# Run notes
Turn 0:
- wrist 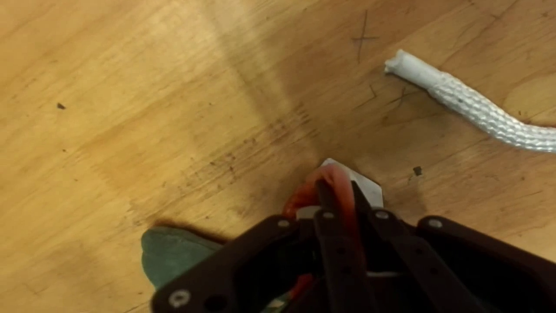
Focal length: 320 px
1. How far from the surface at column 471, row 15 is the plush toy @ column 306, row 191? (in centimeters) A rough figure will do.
12
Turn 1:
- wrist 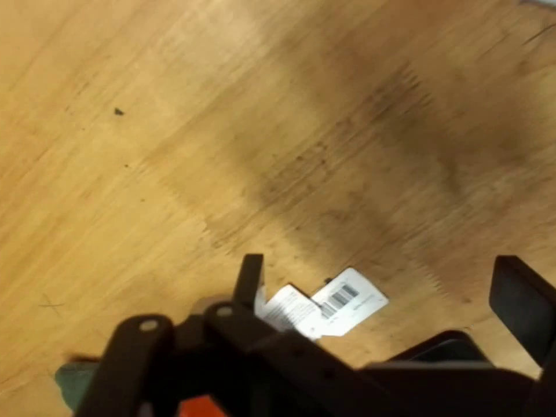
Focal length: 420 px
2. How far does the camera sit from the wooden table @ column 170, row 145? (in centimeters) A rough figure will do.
22
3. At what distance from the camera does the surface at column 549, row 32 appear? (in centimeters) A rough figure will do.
17
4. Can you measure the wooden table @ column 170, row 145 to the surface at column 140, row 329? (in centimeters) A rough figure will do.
13
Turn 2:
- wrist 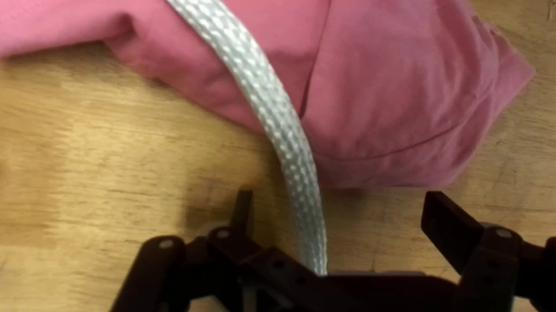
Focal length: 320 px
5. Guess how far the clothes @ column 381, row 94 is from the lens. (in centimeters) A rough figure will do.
12
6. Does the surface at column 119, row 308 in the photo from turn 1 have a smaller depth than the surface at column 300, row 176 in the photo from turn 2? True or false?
False
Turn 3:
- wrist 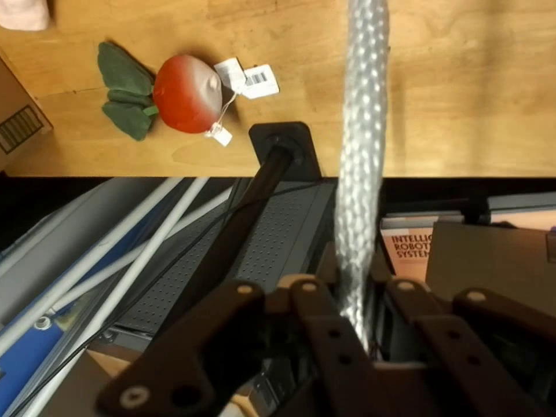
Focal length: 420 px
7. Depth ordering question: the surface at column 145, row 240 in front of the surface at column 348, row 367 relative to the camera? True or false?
False
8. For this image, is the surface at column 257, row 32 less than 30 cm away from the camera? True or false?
False
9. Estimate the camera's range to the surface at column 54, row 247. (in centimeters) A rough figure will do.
130
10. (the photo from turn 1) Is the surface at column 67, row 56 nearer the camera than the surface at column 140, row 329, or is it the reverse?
surface at column 140, row 329
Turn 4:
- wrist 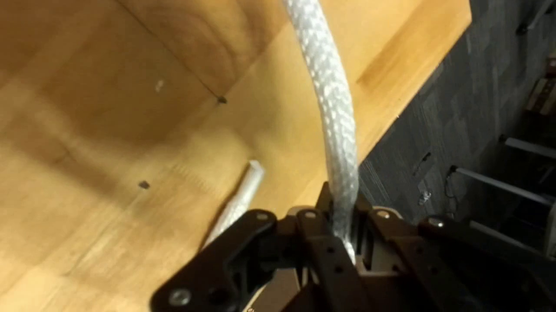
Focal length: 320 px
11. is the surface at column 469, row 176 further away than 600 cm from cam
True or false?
False
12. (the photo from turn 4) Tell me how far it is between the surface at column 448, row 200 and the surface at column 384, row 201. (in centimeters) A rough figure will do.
93
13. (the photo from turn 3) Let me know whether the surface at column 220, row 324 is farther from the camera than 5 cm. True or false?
True
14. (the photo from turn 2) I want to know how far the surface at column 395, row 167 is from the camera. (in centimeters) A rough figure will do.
14
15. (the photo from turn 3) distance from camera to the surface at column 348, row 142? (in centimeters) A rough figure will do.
14
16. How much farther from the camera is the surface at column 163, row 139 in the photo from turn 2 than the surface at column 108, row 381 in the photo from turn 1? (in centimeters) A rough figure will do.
6
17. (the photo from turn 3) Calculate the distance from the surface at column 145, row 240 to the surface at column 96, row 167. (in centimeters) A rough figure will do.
71
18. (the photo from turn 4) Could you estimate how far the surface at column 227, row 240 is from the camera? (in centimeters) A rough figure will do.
11
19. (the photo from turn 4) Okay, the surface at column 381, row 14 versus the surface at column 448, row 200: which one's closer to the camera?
surface at column 381, row 14
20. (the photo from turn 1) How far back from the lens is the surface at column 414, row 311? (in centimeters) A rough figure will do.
25
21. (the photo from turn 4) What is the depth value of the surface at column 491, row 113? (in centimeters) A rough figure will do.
252
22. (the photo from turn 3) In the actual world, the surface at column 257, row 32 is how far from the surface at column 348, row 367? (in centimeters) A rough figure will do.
41
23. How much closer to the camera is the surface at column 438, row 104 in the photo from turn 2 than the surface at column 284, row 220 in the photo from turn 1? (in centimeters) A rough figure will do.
10
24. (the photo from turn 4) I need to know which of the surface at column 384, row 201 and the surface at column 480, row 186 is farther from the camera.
surface at column 480, row 186
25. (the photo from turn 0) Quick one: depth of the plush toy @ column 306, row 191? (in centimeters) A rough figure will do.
17
